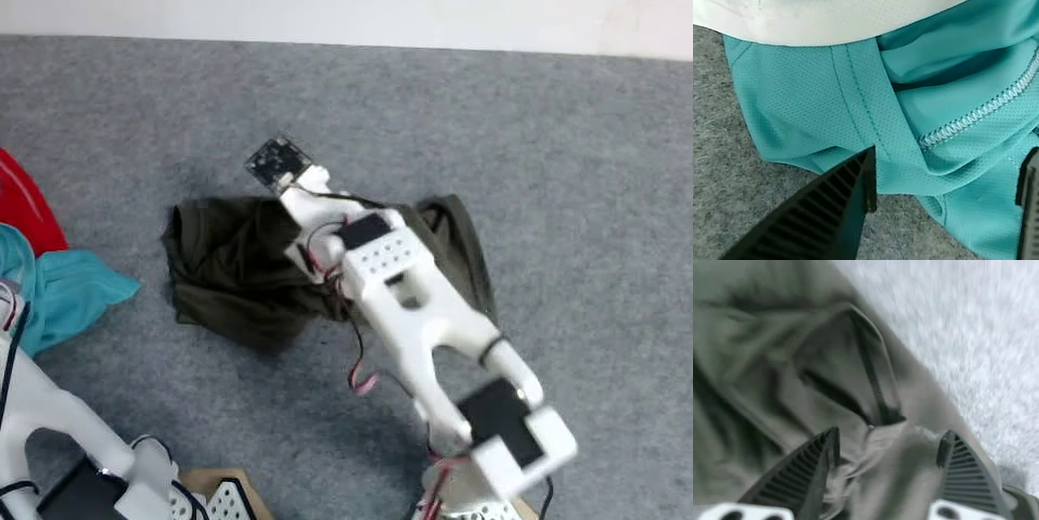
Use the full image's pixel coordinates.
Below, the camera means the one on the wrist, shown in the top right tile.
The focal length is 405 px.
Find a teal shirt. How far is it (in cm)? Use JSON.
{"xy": [968, 63], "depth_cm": 15.5}
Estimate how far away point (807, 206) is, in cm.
10.0
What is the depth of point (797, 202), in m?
0.101
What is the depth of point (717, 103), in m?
0.175
